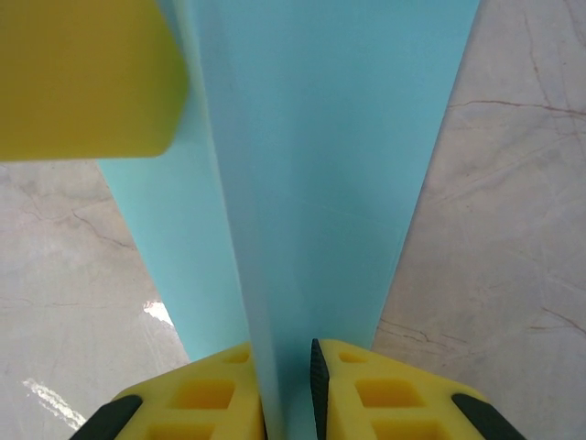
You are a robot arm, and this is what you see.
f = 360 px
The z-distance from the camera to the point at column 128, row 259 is 10.9 cm.
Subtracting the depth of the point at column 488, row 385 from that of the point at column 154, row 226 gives 2.2 cm.
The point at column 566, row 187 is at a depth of 8.0 cm.
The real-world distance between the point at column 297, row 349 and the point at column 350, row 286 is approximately 2.2 cm.
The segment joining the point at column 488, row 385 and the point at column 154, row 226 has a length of 9.7 cm.
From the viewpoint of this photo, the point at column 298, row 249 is 9.5 cm away.
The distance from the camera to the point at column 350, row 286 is 9.2 cm.
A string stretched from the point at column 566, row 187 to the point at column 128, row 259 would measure 11.6 cm.
